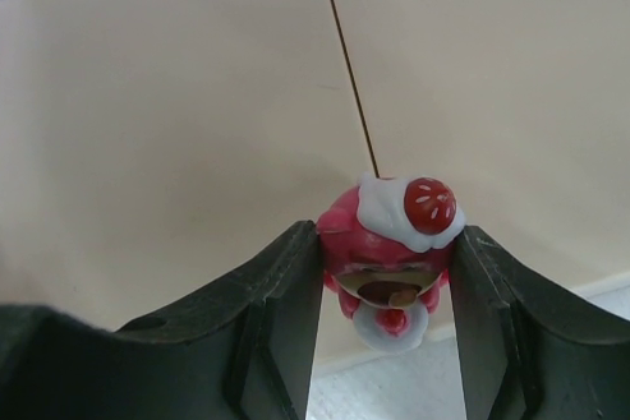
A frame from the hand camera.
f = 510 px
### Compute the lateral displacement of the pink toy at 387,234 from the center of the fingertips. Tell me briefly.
Looks like 0.1 inches to the right.

